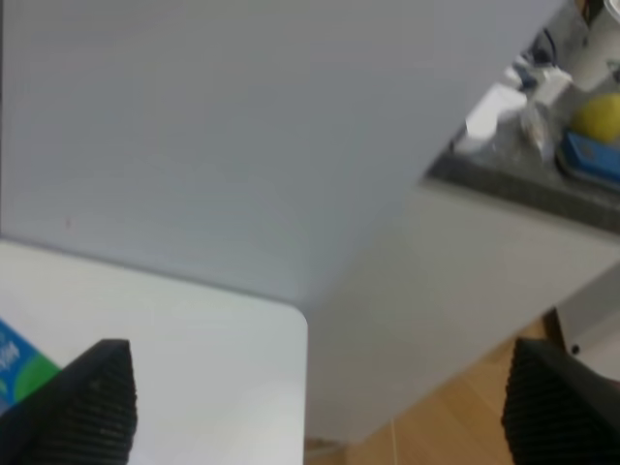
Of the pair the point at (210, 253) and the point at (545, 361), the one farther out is the point at (210, 253).
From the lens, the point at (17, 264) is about 69cm away.
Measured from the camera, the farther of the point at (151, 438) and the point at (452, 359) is the point at (452, 359).
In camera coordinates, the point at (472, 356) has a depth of 102cm.
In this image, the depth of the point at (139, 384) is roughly 66cm.
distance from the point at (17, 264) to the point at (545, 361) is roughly 70cm
